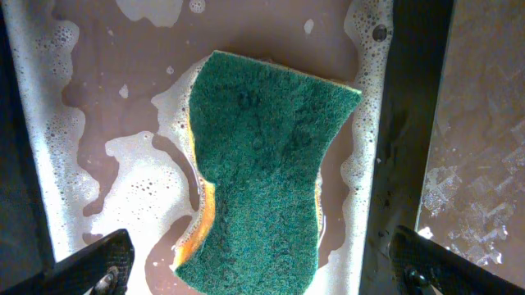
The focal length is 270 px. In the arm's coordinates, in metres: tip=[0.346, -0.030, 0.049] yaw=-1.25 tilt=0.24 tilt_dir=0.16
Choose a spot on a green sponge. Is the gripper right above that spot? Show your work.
Green sponge: at (262, 164)
Where the gripper would land: (259, 212)
Error right in the picture ≈ 0.001 m
Error up in the picture ≈ 0.023 m
Picture right, in the arm's axes = (cos(yaw), sin(yaw)) = (cos(-1.25), sin(-1.25)) = (0.315, -0.949)
Picture up, in the arm's axes = (-sin(yaw), cos(yaw)) = (0.949, 0.315)
Move = error right · picture right + error up · picture up = 0.001 · (0.315, -0.949) + 0.023 · (0.949, 0.315) = (0.022, 0.006) m
Goal = tip + move = (0.346, -0.030) + (0.022, 0.006) = (0.368, -0.024) m
Distance to move = √(0.022² + 0.006²) = 0.023 m
Lined up (within 0.02 m)? 0.023 ≥ 0.02, so no
